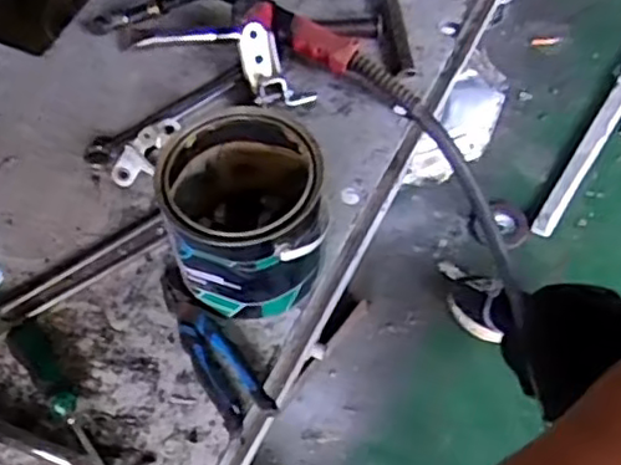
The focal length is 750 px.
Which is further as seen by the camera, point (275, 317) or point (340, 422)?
point (340, 422)

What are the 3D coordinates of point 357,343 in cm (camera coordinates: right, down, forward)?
(8.1, 19.7, 131.8)

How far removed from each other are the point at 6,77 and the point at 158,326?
45.7cm

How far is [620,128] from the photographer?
1588 mm

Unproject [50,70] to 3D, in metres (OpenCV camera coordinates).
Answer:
(-0.351, -0.218, 1.008)

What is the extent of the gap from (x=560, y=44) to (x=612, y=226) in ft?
1.369

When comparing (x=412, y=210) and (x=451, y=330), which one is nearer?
(x=451, y=330)

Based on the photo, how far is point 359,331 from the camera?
1.329 metres

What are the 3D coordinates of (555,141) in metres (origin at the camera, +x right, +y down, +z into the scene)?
(0.485, -0.177, 1.590)

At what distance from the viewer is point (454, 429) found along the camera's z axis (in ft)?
4.195

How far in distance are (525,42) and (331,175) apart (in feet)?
3.307

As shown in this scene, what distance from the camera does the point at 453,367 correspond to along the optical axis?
131.7cm

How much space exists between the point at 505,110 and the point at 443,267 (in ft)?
1.303

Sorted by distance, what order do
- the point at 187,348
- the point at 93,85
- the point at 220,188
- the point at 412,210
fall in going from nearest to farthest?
1. the point at 187,348
2. the point at 220,188
3. the point at 93,85
4. the point at 412,210

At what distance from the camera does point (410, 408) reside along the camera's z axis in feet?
4.224

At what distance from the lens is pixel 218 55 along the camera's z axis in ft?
3.323

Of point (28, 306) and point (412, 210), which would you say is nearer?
point (28, 306)

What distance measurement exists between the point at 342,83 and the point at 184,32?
0.743ft

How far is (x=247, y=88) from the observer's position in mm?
957

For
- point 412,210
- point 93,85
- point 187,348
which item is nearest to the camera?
point 187,348

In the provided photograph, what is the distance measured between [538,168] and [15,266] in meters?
1.063

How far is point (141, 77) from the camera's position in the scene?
1.003 m

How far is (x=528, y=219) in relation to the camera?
58.39 inches
